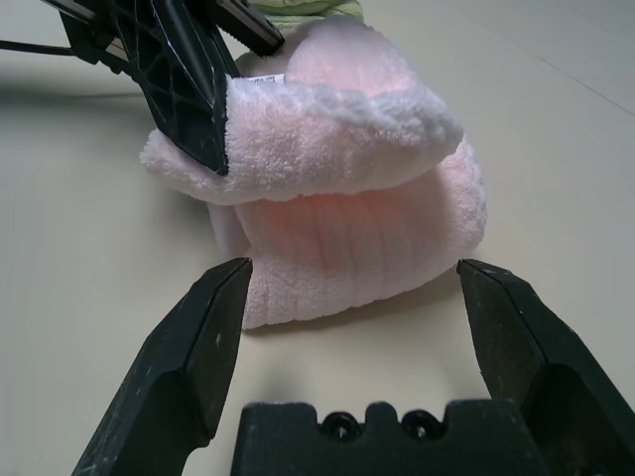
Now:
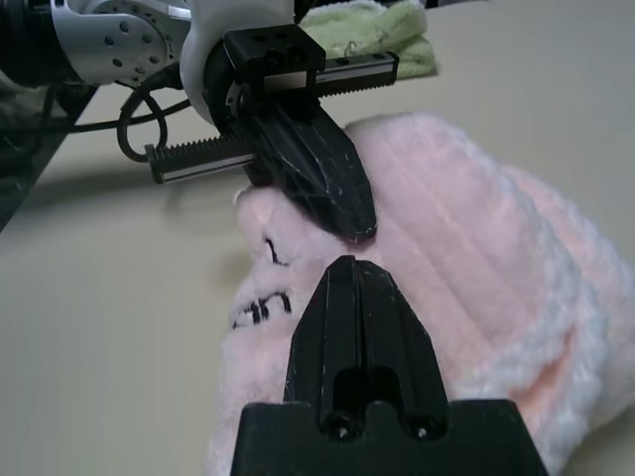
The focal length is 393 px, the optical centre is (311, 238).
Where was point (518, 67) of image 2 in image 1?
[424, 38]
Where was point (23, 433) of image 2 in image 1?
out of view
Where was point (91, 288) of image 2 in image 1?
[30, 165]
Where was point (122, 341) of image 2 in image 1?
[69, 208]
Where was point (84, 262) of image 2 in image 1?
[18, 144]
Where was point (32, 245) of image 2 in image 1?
out of view
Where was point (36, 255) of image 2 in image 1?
out of view
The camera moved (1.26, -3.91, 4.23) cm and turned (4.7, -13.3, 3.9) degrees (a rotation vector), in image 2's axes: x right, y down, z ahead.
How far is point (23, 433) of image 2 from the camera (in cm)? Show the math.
Match in image 1: out of view, so can't triangulate
Estimated depth ≈ 15.0 cm
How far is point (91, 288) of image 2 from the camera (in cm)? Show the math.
Match in image 1: (30, 165)
Lens distortion: small
Corrected for the turn = (30, 165) rotated by (-4.7, 13.3, -3.9) degrees = (149, 219)
Disparity in y = 219 - 288 = -69 px
Pixels from centre = 219 - 238 = -19 px
Depth = (focal length × move down - pixels from centre × move ahead) / disparity = (393 × (-3.91) - (-19) × 4.23) / (-69) = (-1536.63 - (-80.37)) / (-69) = -1456.26 / (-69) = 21.1 cm
